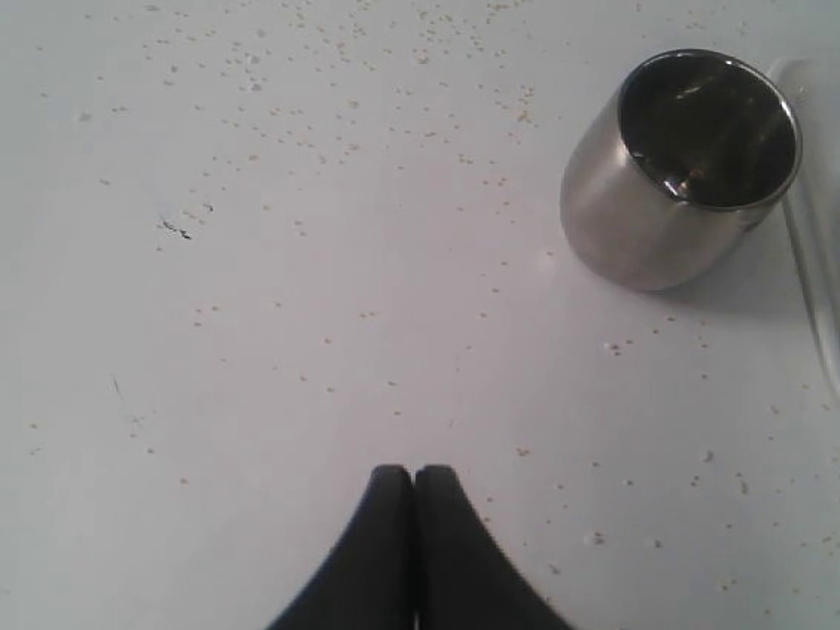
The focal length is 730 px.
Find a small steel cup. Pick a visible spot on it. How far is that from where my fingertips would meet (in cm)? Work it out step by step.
Where the fingertips would meet: pixel (411, 519), depth ≈ 12.0 cm
Small steel cup: pixel (690, 155), depth ≈ 29.5 cm
Ahead = object depth - fingertip depth = 29.5 - 12.0 = 17.5 cm
Right of the fingertips ≈ 11.4 cm
Down from the fingertips ≈ -9.9 cm
Total distance = √(ahead² + right² + down²) = √(17.5² + 11.4² + (-9.9)²) = 23.1 cm
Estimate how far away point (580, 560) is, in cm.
26.6
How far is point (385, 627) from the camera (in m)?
0.073
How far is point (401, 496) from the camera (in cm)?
10.3
